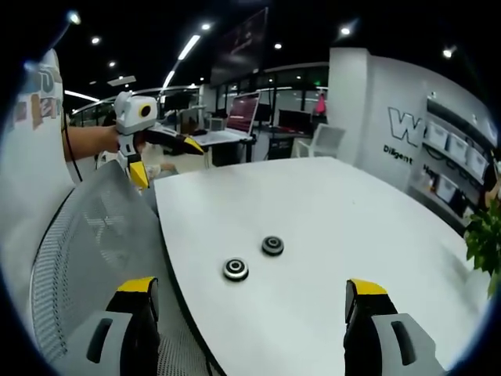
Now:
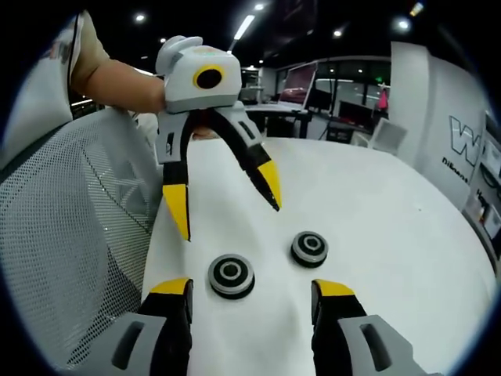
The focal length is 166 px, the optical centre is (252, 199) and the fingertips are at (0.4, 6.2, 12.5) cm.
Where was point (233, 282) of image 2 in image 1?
[237, 271]
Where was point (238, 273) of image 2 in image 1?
[239, 266]
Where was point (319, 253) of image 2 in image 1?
[278, 246]
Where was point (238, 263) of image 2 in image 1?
[239, 261]
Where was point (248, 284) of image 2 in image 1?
[247, 270]
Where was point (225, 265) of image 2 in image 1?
[232, 263]
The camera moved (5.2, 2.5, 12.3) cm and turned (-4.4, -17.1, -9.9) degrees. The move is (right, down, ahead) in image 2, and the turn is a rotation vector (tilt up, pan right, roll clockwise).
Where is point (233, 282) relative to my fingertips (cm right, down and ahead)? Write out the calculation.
Match in image 1: (237, 271)
Lens distortion: small
Corrected for the turn = (237, 271) rotated by (4.4, 17.1, 9.9) degrees = (276, 257)
Parallax in x = 276 - 233 = 43 px
Pixels from centre = 276 - 252 = 24 px
Depth = (focal length * move right - pixels from centre * move ahead) / parallax = (166 * 5.2 - 24 * 12.3) / 43 = (863.2 - 295.2) / 43 = 568 / 43 = 13.2 cm
Right of the camera ~ -1.7 cm
Down from the camera ~ 7.3 cm
From the fingertips = (right, down, depth) - fingertips = (-1.7, 7.3, 13.2) - (0.4, 6.2, 12.5) = (-2.1, 1.1, 0.7) cm
Between the fingers? maybe
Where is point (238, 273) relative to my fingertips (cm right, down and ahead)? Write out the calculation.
Match in image 1: (239, 266)
Lens distortion: small
Corrected for the turn = (239, 266) rotated by (4.4, 17.1, 9.9) degrees = (278, 253)
Parallax in x = 278 - 238 = 40 px
Pixels from centre = 278 - 252 = 26 px
Depth = (focal length * move right - pixels from centre * move ahead) / parallax = (166 * 5.2 - 26 * 12.3) / 40 = (863.2 - 319.8) / 40 = 543.4 / 40 = 13.6 cm
Right of the camera ~ -1.2 cm
Down from the camera ~ 6.6 cm
From the fingertips = (right, down, depth) - fingertips = (-1.2, 6.6, 13.6) - (0.4, 6.2, 12.5) = (-1.6, 0.4, 1.1) cm
Between the fingers? maybe
